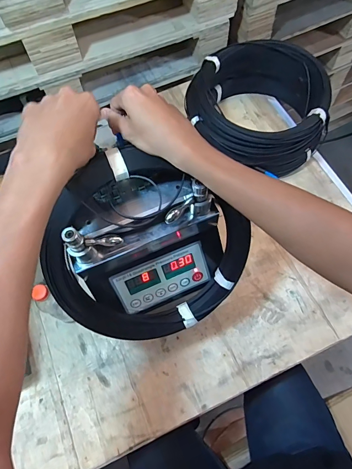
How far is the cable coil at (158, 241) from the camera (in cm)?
45.3
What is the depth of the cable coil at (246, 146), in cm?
73.0
